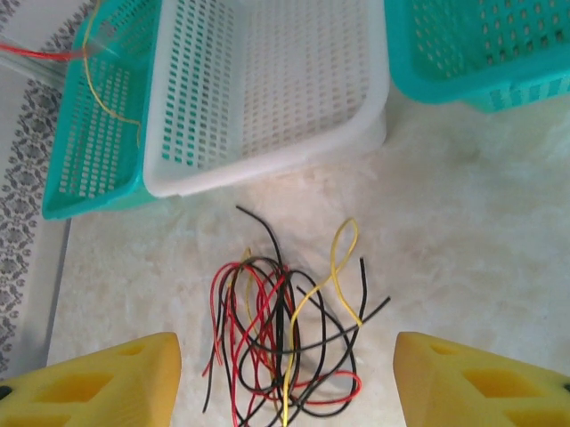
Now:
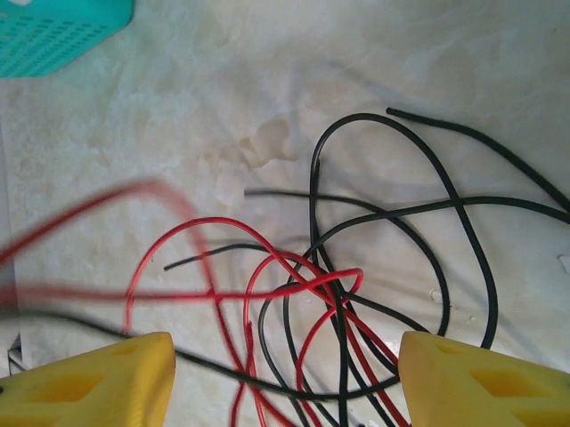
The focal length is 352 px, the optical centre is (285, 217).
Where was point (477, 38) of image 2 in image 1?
[371, 230]
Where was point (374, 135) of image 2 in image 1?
[327, 270]
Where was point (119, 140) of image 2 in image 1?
[171, 258]
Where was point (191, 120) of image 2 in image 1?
[224, 251]
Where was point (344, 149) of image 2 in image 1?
[312, 276]
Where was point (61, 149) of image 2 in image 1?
[121, 260]
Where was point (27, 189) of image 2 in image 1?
[81, 287]
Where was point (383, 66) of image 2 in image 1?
[332, 236]
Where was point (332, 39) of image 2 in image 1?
[308, 220]
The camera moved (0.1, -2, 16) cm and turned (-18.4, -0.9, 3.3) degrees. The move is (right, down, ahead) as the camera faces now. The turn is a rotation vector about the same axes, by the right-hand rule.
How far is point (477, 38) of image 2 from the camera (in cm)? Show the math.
Match in image 1: (371, 230)
Lens distortion: small
Without the rotation = (371, 230) rotated by (18.4, 0.9, -3.3) degrees = (378, 109)
Disparity in x = 378 - 477 = -99 px
Pixels from centre = 378 - 285 = 93 px
Depth = (focal length * move right - pixels from centre * move ahead) / disparity = (352 * 0.1 - 93 * 16) / (-99) = (35.2 - 1488) / (-99) = -1452.8 / (-99) = 14.7 cm
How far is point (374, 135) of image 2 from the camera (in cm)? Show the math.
Match in image 1: (327, 270)
Lens distortion: small
Without the rotation = (327, 270) rotated by (18.4, 0.9, -3.3) degrees = (333, 153)
Disparity in x = 333 - 374 = -41 px
Pixels from centre = 333 - 285 = 48 px
Depth = (focal length * move right - pixels from centre * move ahead) / disparity = (352 * 0.1 - 48 * 16) / (-41) = (35.2 - 768) / (-41) = -732.8 / (-41) = 17.9 cm
